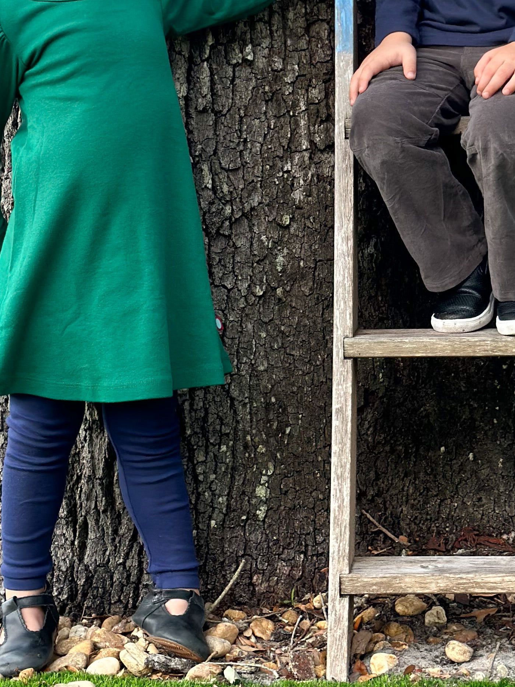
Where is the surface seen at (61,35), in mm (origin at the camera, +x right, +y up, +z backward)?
(-373, 585, -2517)

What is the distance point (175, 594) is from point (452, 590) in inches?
22.8

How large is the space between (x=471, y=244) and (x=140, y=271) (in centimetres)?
64

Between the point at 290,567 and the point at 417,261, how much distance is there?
73cm

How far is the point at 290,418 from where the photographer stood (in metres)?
2.81

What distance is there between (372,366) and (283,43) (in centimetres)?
72

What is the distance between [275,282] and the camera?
276 cm

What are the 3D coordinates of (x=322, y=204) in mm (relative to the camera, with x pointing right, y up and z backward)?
(135, 289, -2755)

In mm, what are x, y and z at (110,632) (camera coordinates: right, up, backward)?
(-293, -576, -2771)

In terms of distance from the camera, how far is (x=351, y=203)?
253 centimetres

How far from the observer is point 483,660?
2.58 m

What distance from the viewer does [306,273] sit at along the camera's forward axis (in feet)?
9.09

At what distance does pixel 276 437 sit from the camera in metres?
2.81

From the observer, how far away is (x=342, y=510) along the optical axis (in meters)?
2.46

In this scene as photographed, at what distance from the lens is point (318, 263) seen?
2.77 metres

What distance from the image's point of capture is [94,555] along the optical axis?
2849 mm

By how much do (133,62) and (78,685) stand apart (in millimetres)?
1157

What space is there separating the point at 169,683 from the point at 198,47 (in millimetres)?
1229
